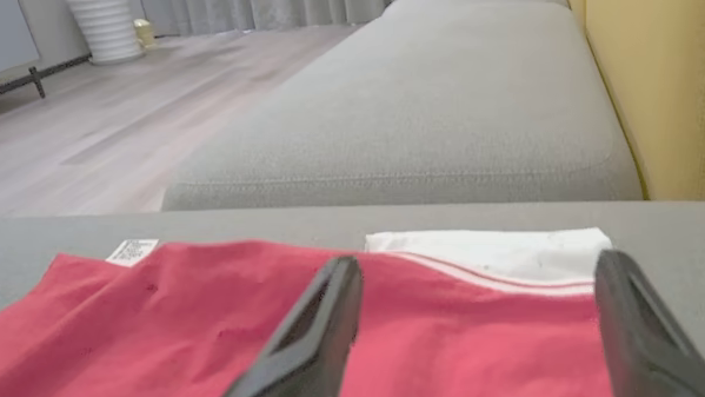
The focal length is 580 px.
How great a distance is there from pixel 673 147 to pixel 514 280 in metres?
0.339

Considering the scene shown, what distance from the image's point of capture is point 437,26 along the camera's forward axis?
118.8 cm

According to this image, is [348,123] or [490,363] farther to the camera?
[348,123]

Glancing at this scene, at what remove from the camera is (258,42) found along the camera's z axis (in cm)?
363.6

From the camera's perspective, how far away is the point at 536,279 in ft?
1.014

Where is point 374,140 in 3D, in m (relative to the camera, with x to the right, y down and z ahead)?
(0.027, -0.066, 0.683)

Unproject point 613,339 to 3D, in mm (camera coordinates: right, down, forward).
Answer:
(42, 23, 87)

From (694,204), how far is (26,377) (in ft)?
1.403

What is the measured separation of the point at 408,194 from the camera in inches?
24.66

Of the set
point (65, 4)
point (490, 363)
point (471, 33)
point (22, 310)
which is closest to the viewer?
point (490, 363)

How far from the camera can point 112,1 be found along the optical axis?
350.1 cm

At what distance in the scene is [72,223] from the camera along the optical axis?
1.883 ft

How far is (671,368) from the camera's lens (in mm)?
73

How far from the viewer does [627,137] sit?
714mm

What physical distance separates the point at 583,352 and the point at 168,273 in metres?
0.216

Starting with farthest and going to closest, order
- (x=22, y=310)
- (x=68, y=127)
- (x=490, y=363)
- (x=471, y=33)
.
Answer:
(x=68, y=127) → (x=471, y=33) → (x=22, y=310) → (x=490, y=363)

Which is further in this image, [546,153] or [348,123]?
[348,123]

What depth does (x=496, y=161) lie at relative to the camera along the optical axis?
0.612 metres

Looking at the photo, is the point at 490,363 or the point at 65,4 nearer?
the point at 490,363

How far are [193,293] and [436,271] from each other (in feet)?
0.411

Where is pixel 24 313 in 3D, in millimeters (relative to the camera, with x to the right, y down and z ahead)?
(-190, 69, 379)

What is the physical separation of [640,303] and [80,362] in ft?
0.981

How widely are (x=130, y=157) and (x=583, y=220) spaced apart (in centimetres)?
179.5
